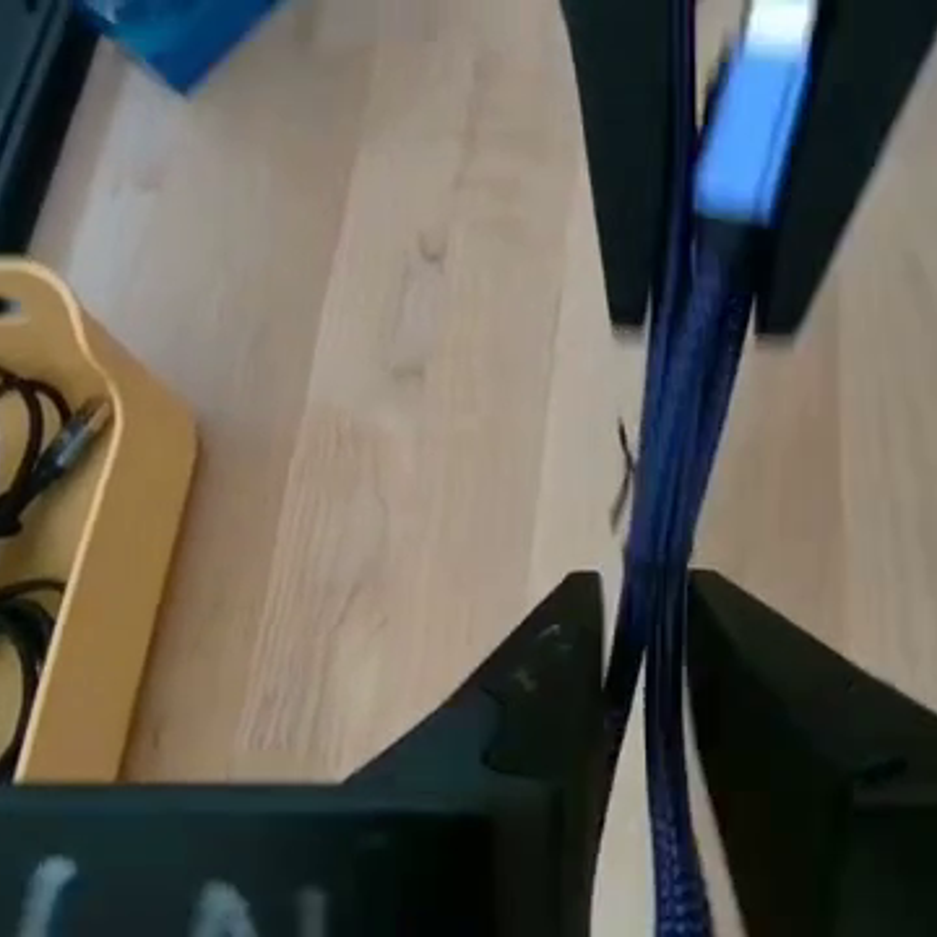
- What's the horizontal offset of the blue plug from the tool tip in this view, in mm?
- Right: 9 millimeters
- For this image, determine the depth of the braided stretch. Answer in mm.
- 98 millimeters
